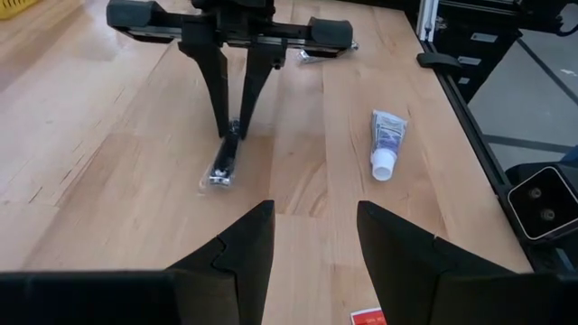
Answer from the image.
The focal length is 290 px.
State the distance between the gripper fingertips and the white toothpaste tube located at x=388, y=125. Answer in a sentence.
=> The straight-line distance between the gripper tips and the white toothpaste tube located at x=388, y=125 is 19.7 cm.
